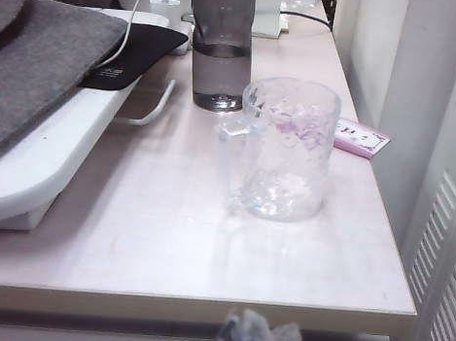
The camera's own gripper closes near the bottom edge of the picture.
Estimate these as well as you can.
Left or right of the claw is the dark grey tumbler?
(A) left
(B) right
A
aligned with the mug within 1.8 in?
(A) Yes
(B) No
B
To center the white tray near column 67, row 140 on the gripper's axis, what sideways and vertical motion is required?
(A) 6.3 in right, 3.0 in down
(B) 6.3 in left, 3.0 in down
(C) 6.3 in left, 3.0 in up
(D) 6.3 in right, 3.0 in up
B
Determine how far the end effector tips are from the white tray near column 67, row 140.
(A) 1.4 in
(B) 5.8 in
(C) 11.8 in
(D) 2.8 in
C
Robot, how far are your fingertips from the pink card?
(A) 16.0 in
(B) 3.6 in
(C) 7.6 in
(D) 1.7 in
A
